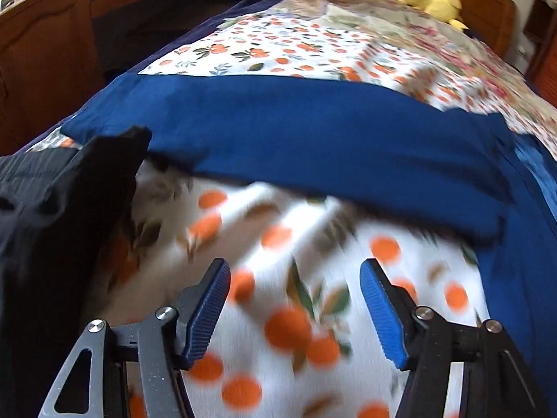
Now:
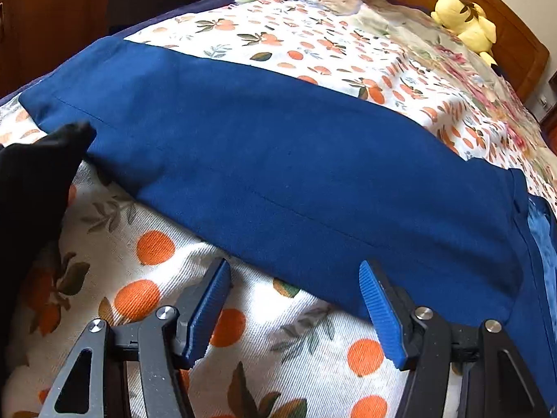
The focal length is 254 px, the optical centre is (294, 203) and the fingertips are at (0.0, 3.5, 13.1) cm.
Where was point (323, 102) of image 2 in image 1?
[313, 89]
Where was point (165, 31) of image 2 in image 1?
[170, 62]
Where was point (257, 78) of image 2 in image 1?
[258, 83]
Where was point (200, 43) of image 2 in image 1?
[203, 66]
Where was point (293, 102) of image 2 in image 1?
[290, 93]
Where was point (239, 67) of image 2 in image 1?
[242, 77]
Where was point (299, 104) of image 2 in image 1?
[295, 94]
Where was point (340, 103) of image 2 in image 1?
[326, 87]
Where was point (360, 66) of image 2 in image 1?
[336, 58]
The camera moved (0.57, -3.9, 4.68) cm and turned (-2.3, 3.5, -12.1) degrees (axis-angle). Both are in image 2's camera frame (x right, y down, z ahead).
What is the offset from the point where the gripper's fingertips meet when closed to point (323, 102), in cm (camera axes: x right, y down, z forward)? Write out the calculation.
Same point in image 1: (313, 89)
Lens distortion: too large to triangulate
Depth by eye ≈ 14.2 cm
Right of the camera ≈ 1.7 cm
Down from the camera ≈ -6.0 cm
From the fingertips = (right, down, depth) − fingertips = (1.7, -6.0, 14.2) − (0.0, 3.5, 13.1) = (1.7, -9.5, 1.1) cm
If I closed now, would that point be between the fingertips? no
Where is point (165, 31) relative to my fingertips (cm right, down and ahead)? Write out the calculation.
Same point in image 1: (170, 62)
Lens distortion: too large to triangulate
Depth by eye ≈ 19.0 cm
Right of the camera ≈ -13.2 cm
Down from the camera ≈ -17.7 cm
From the fingertips = (right, down, depth) − fingertips = (-13.2, -17.7, 19.0) − (0.0, 3.5, 13.1) = (-13.2, -21.2, 5.9) cm
If I closed now, would that point be between the fingertips? no
